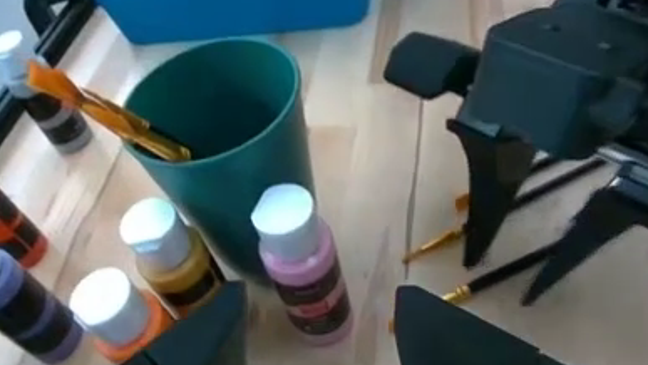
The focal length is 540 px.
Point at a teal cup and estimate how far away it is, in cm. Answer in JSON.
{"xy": [218, 97], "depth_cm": 28.7}
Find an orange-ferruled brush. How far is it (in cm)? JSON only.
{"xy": [46, 79], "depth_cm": 21.0}
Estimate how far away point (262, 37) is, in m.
0.48
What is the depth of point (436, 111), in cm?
37.5
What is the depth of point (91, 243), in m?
0.38
